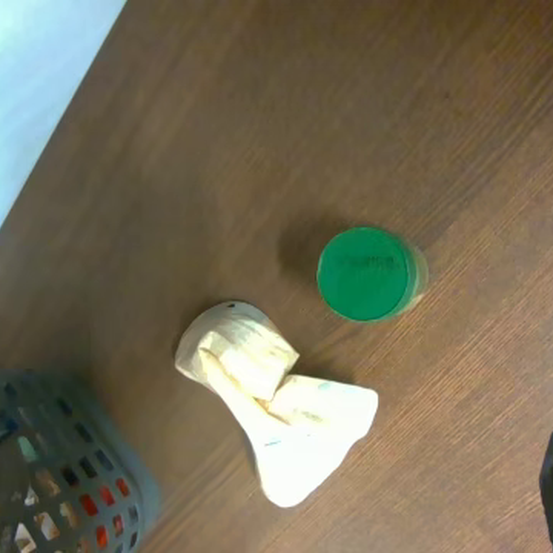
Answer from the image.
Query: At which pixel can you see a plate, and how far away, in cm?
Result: No plate in view, so I can't say.
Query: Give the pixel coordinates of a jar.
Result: <369, 275>
